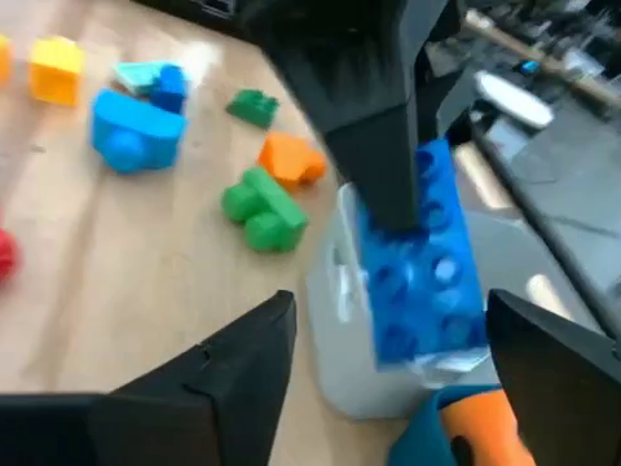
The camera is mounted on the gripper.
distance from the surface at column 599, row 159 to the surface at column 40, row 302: 4.75 m.
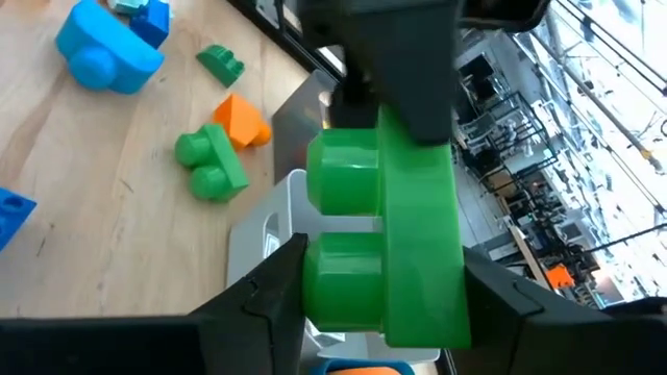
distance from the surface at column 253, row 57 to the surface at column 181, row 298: 0.36 m.
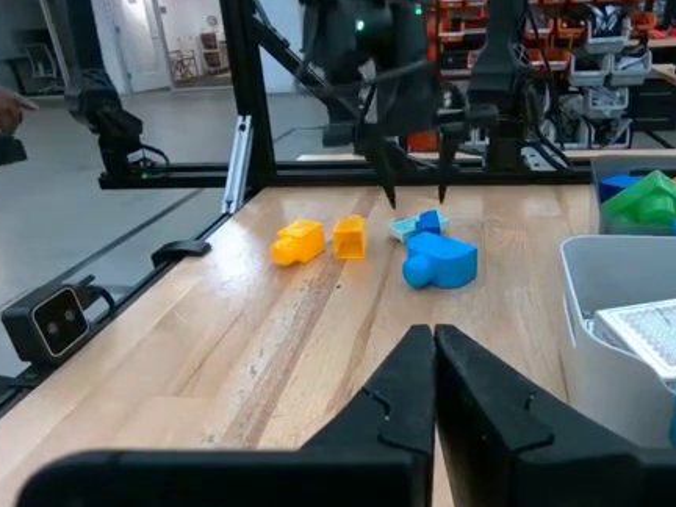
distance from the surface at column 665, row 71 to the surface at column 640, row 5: 0.29 m.
